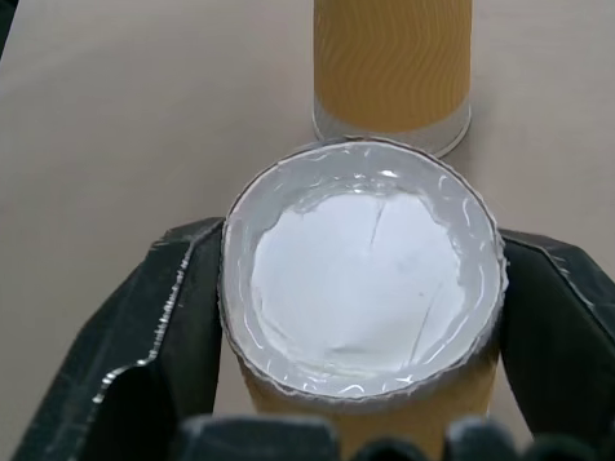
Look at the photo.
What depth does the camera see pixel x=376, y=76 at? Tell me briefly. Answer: I'd say 17.8 cm.
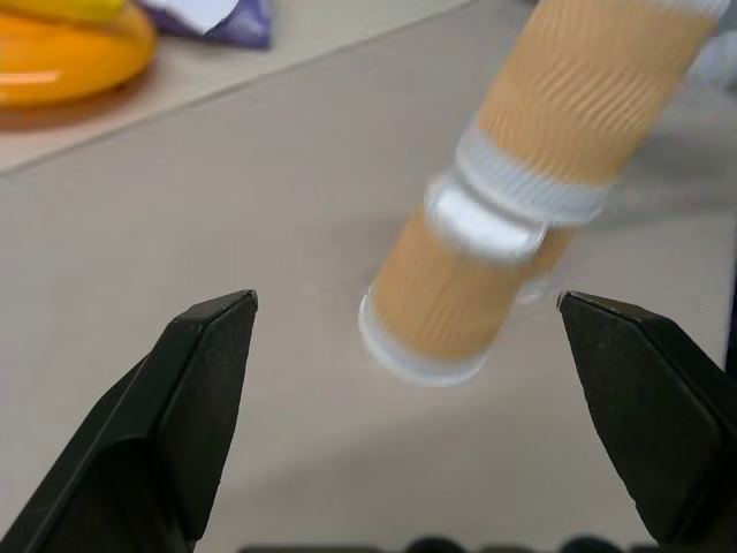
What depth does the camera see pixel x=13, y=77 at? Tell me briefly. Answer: I'd say 25.0 cm.
